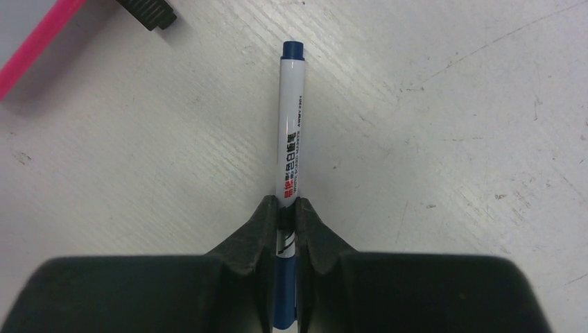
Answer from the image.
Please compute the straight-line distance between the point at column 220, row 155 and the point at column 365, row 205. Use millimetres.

approximately 75 mm

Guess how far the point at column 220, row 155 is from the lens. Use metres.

approximately 0.147 m

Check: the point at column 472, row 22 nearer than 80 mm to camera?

nope

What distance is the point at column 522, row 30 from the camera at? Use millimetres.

approximately 129 mm

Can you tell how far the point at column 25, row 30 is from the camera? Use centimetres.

approximately 13.3 cm

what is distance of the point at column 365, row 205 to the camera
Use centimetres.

approximately 15.0 cm

